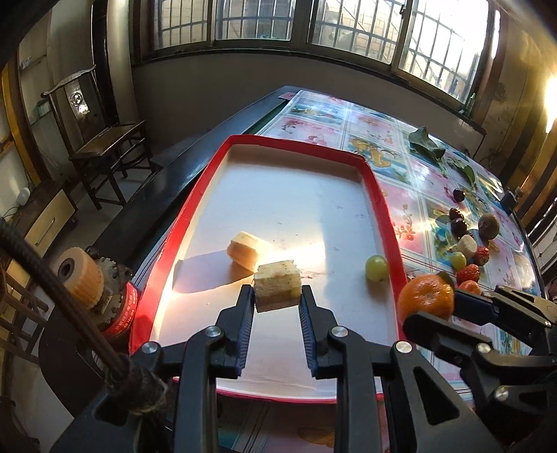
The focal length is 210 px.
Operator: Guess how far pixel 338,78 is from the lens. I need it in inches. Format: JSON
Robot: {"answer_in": 37.6}
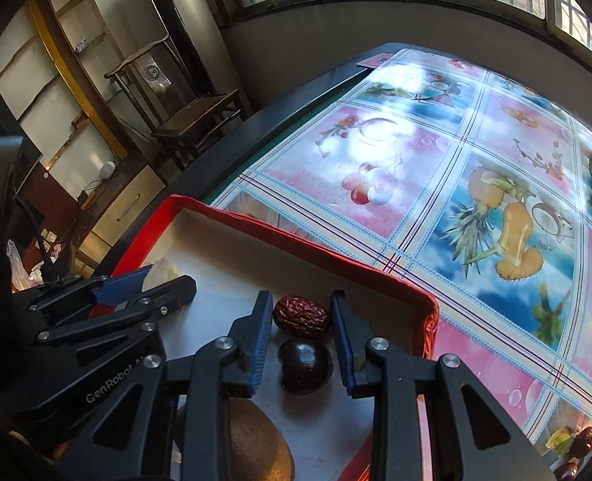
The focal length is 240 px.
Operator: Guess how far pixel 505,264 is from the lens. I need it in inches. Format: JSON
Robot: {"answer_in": 4.2}
